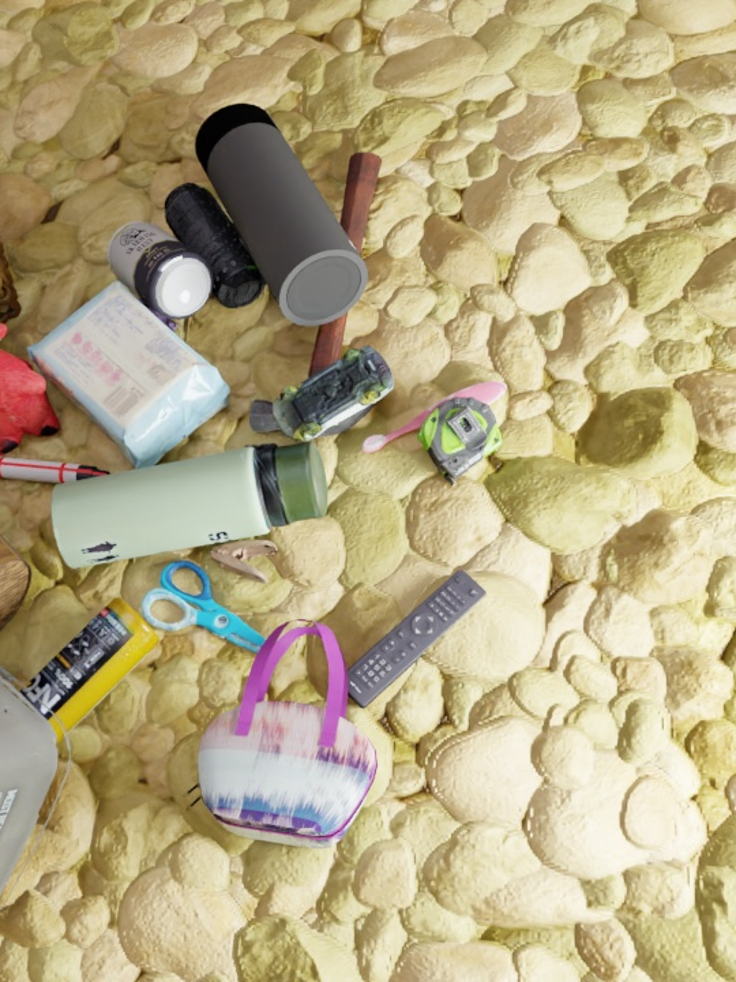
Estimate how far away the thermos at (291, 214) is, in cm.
115.2
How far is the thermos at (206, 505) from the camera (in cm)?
107.0
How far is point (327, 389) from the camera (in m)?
1.052
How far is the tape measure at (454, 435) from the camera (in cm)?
104.5
